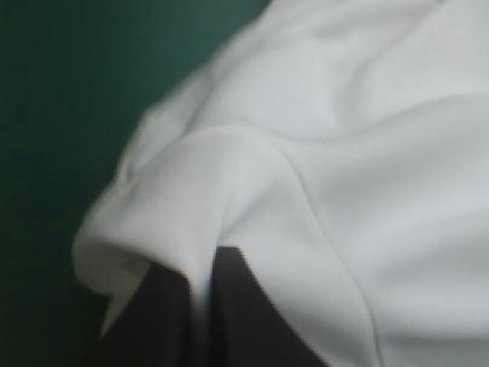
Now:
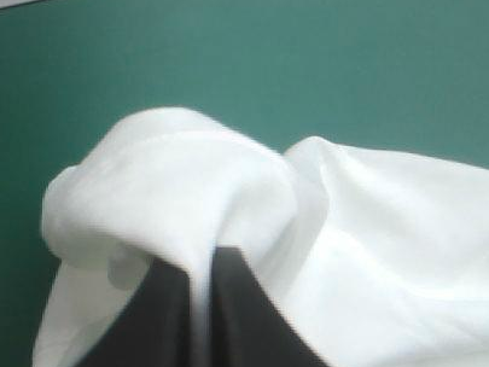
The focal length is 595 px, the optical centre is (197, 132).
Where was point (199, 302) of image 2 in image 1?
moved
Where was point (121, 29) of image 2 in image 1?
out of view
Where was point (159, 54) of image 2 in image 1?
out of view
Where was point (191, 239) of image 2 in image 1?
moved
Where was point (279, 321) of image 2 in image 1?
on the gripper
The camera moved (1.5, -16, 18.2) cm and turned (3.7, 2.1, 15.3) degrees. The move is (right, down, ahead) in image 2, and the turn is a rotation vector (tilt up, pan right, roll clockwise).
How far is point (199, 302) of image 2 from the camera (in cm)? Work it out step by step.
Match in image 1: it moved, so can't triangulate
Depth ≈ 10.4 cm
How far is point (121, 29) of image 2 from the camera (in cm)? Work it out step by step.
Match in image 1: out of view, so can't triangulate
Depth ≈ 31.3 cm
